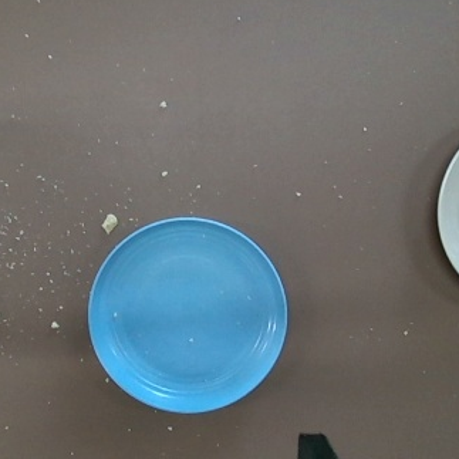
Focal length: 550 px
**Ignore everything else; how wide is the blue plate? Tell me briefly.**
0.197 m wide.

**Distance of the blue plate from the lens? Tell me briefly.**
It's about 0.564 m away.

